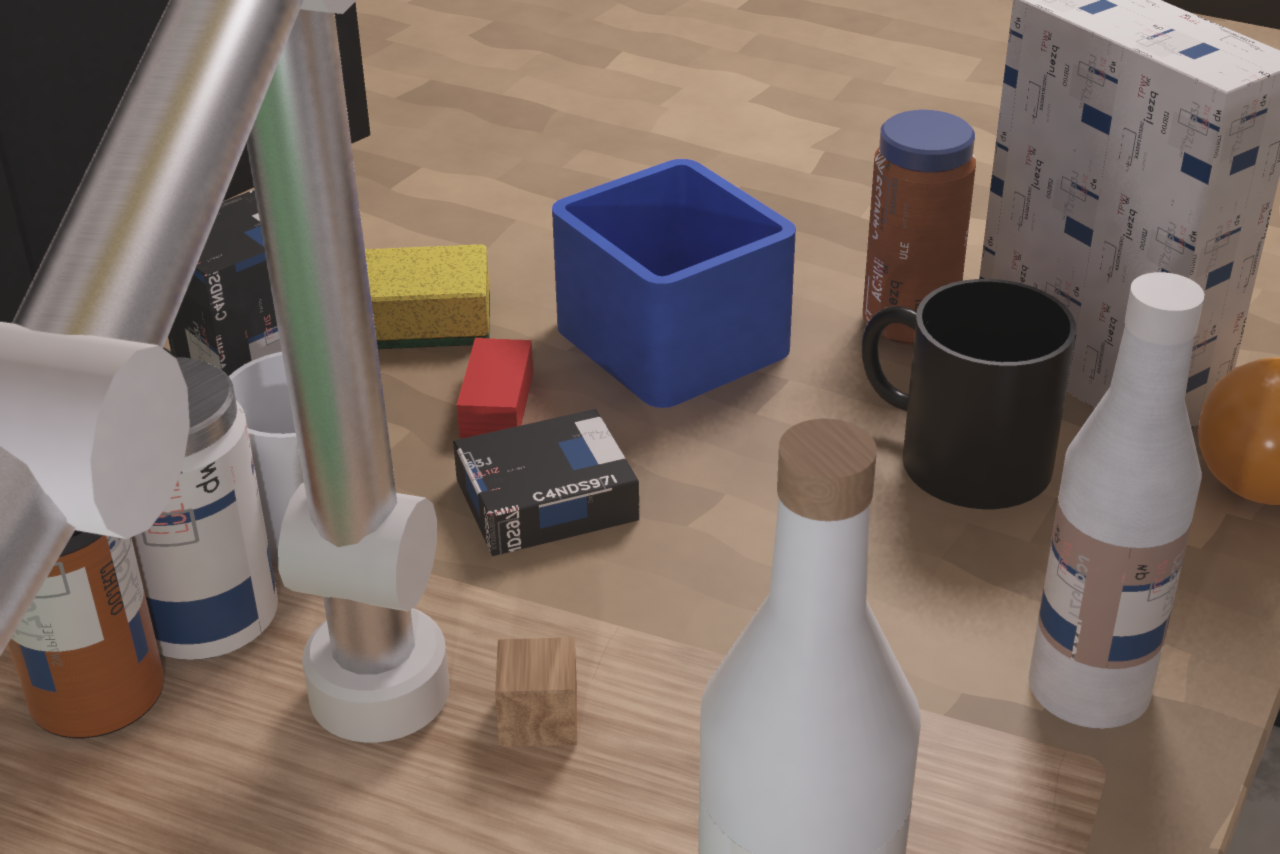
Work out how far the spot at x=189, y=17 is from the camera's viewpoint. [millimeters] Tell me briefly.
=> Depth: 573 mm.
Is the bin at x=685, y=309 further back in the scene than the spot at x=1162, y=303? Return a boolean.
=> true
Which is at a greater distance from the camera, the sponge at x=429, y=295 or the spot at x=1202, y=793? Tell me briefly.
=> The more distant is the sponge at x=429, y=295.
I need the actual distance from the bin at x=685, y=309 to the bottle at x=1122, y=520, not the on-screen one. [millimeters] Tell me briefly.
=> My estimate is 336 mm.
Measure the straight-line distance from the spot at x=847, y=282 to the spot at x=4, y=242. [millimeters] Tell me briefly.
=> It's about 532 mm.
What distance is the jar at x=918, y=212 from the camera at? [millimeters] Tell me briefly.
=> Roughly 1059 mm.
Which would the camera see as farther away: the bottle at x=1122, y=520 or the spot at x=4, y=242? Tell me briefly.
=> The spot at x=4, y=242.
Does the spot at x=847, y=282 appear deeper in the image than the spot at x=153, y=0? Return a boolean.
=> true
